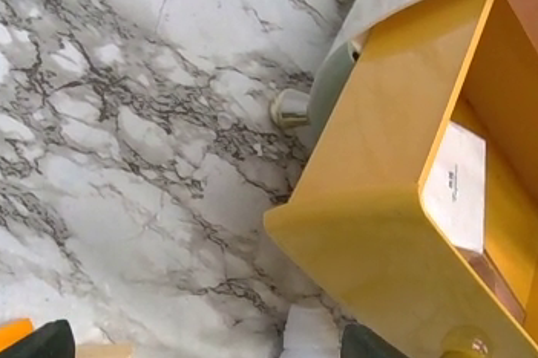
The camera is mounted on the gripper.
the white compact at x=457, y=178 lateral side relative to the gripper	right
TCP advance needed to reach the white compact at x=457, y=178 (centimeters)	12
